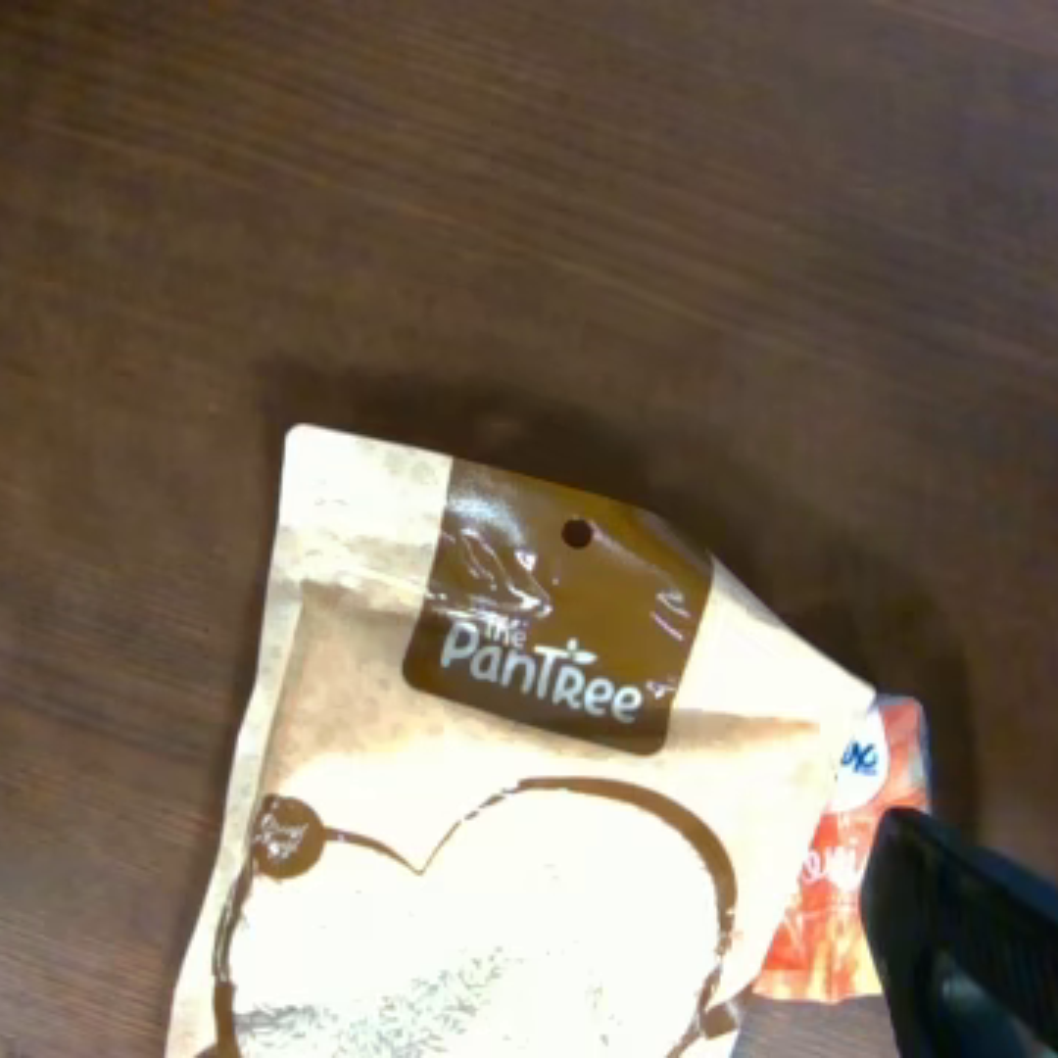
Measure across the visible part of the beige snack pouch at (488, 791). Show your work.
Real size ≈ 15.1 cm
Endpoints: (238, 741), (803, 855)
Apparent size = √((803 − 238)² + (855 − 741)²) = 576 px
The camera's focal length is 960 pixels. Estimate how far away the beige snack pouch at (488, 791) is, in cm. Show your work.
Depth = focal length × real size / apparent size = 960 × 15.1 / 576 = 25.2 cm
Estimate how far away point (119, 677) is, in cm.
27.3
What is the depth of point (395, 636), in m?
0.255
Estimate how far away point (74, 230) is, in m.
0.278
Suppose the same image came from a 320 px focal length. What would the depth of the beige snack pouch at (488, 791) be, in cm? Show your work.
Depth = focal length × real size / apparent size = 320 × 15.1 / 576 = 8.4 cm
